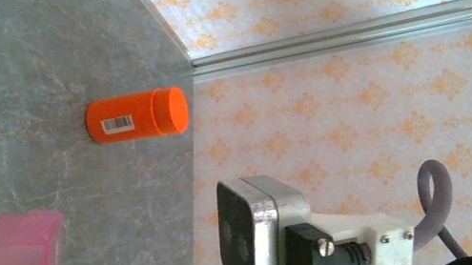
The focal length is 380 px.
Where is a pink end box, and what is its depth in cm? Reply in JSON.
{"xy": [15, 253], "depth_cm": 10.3}
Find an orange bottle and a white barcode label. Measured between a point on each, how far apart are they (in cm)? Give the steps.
Orange bottle: pixel (153, 112), depth ≈ 40.1 cm
White barcode label: pixel (119, 124), depth ≈ 41.7 cm
Offset in the image plane ≈ 4.0 cm
Depth offset = 41.7 − 40.1 = 1.6 cm
Distance = √(offset in the image plane² + depth offset²) = √(4.0² + 1.6²) = 4.3 cm
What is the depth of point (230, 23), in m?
0.720
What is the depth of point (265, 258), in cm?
13.2
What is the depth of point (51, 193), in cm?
37.2
